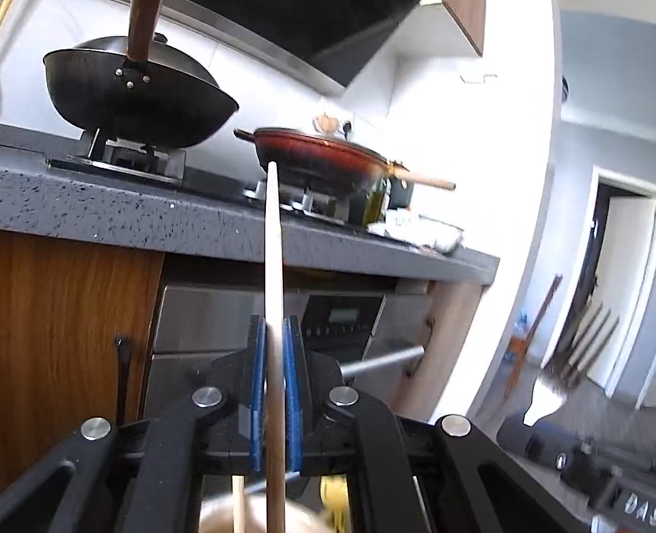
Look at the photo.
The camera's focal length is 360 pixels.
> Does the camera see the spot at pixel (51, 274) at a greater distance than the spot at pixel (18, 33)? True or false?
False.
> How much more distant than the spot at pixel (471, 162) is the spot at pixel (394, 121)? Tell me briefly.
20.6cm farther.
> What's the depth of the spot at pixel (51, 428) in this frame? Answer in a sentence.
The camera is 25.2cm from the spot at pixel (51, 428).
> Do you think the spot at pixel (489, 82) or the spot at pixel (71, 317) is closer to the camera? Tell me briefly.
The spot at pixel (71, 317), by the look of it.
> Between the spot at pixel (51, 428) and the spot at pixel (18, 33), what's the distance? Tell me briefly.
About 77.5cm apart.
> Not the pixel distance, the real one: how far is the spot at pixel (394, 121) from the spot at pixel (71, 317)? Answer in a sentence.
I'd say 134.5cm.
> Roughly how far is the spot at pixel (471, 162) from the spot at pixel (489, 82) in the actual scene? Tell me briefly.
Close to 31.4cm.
